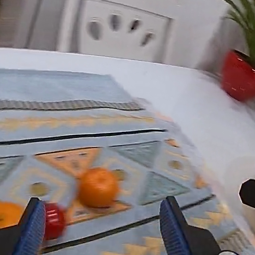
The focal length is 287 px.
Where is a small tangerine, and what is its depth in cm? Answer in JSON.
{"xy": [98, 186], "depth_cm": 28.4}
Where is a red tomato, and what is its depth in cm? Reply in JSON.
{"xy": [54, 219], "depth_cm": 23.9}
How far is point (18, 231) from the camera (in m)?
0.093
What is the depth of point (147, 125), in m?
0.439
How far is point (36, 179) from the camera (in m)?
0.295
